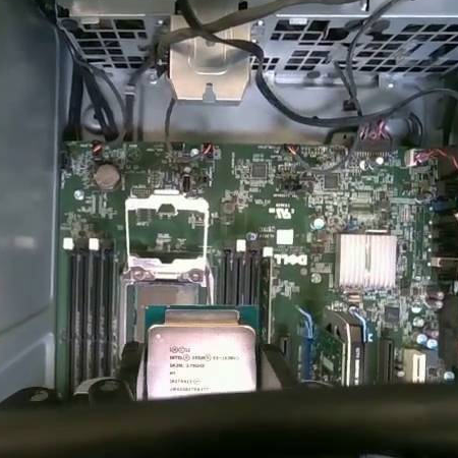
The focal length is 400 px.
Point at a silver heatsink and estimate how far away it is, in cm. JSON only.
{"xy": [365, 263], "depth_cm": 31.3}
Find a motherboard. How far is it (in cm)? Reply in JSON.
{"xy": [310, 234], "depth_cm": 32.4}
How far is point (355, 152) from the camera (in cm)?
32.0
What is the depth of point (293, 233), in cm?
32.4
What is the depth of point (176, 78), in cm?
24.5
